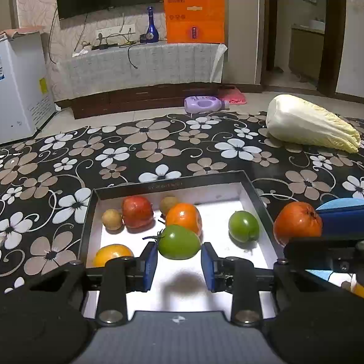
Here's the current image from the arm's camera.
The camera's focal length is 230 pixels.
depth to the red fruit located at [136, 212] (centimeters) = 23.3
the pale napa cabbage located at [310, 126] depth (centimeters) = 33.6
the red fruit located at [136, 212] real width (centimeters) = 3.2
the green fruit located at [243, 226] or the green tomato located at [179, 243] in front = green tomato
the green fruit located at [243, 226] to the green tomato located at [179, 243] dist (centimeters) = 8.9
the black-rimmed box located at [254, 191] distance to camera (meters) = 0.230
